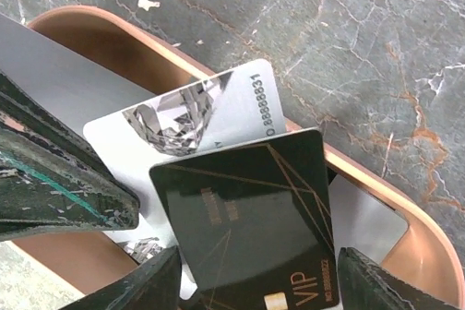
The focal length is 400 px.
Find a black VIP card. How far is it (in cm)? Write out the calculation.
Pixel: (244, 199)
Endpoints: (181, 248), (329, 215)
Size in the image = sqrt((329 - 181)^2 + (248 - 215)^2) = 152 px
Actual size: about 5.0 cm
Distance from the camera = focal length * actual size / size in the image = 400 * 5.0 / 152 = 13.2 cm
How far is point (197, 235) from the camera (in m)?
0.13
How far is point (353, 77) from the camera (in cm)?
16.1
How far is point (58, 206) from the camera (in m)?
0.12
